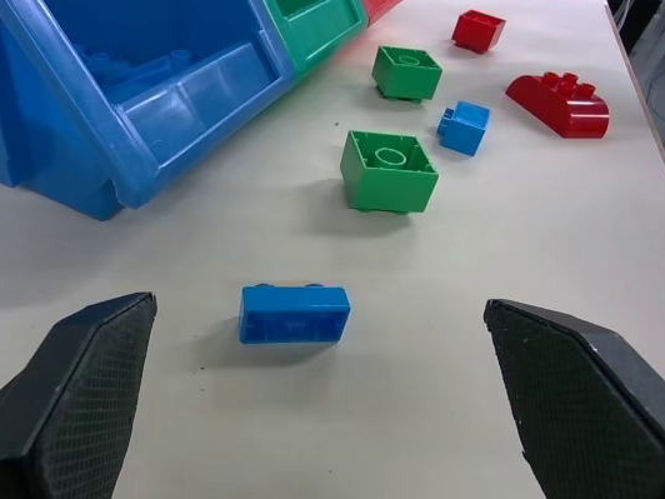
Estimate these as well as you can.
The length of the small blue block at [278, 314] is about 0.032 metres.
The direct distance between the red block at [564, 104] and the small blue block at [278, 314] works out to 0.262 metres.
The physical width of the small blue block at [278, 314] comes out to 0.017 metres.
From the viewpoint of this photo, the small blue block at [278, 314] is 0.145 metres away.
